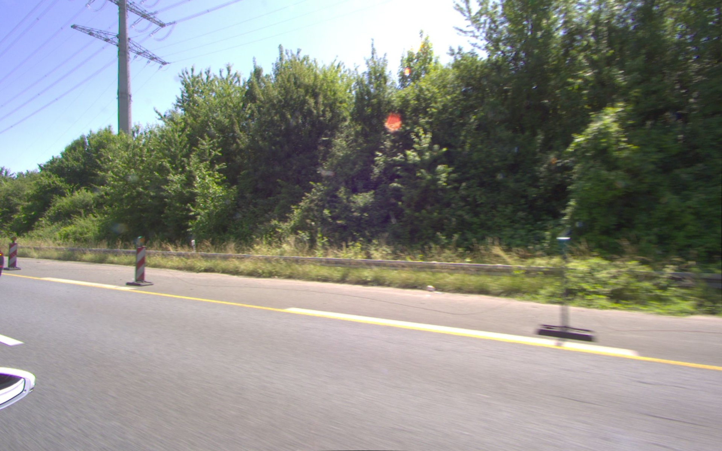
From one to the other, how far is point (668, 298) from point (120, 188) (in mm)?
30413

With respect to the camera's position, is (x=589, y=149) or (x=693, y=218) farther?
(x=589, y=149)

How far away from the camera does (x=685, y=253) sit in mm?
10048

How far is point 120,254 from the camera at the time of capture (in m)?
21.3

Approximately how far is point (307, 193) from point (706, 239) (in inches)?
655

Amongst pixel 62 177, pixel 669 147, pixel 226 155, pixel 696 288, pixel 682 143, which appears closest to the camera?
pixel 696 288

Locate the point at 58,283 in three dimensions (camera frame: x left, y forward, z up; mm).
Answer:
(9694, 11793, -1582)

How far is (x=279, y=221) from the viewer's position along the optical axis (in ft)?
60.9

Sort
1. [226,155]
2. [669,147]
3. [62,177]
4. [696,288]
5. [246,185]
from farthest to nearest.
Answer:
[62,177]
[226,155]
[246,185]
[669,147]
[696,288]

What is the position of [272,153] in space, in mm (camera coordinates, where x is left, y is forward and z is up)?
(5104, 21180, 4372)

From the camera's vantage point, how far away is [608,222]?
11123 mm

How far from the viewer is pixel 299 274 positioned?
13589mm

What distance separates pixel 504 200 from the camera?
14.1 meters

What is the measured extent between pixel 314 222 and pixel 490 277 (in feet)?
30.2

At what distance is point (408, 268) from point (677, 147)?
866cm

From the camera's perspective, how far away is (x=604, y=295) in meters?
8.44

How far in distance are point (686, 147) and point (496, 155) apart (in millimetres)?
5941

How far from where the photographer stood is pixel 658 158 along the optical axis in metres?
10.3

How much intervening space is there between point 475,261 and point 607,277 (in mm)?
4278

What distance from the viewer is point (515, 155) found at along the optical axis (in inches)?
577

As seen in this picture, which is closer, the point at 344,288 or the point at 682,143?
the point at 344,288

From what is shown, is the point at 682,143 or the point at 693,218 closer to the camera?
the point at 693,218

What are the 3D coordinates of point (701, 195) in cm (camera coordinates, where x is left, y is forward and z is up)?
(-937, 1016, 97)
